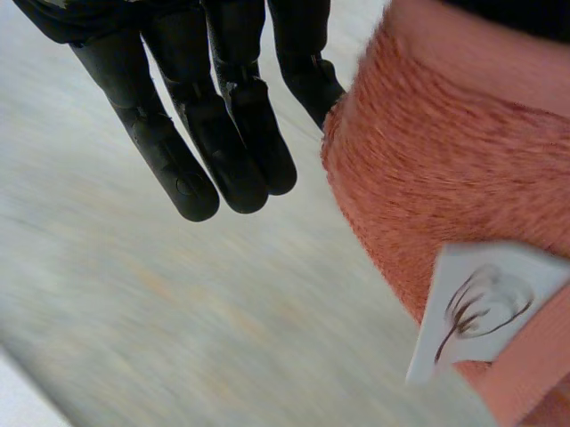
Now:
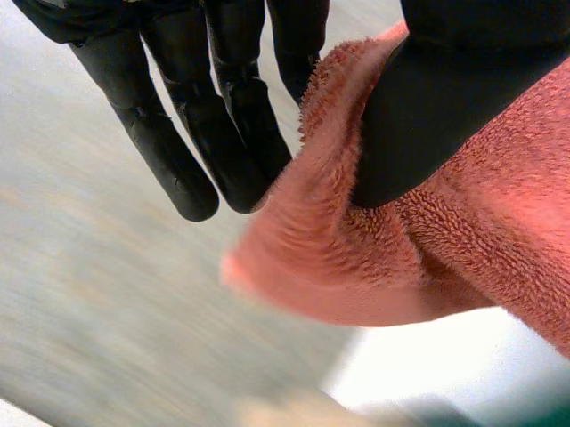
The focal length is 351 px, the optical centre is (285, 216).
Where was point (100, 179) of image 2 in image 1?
[247, 282]
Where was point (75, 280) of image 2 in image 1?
[219, 384]
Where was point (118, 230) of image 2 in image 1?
[260, 334]
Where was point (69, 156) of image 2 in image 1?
[222, 260]
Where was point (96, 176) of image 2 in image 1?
[244, 279]
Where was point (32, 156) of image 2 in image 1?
[192, 260]
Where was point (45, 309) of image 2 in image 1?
[191, 411]
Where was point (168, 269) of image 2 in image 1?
[308, 380]
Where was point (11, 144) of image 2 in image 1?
[177, 250]
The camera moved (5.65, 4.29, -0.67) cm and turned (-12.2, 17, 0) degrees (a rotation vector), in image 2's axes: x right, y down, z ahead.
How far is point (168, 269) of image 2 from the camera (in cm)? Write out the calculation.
In image 1: (308, 380)
Lens distortion: small
With the camera's turn undone = (308, 380) rotated by (12.2, -17, 0) degrees = (204, 298)
Disparity in x = 204 - 168 = 36 px
Pixels from centre = 204 - 285 = -81 px
Depth = (focal length * move right - pixels from centre * move ahead) / disparity = (351 * 5.65 - (-81) * (-0.67)) / 36 = (1983.15 - 54.27) / 36 = 1928.88 / 36 = 53.6 cm
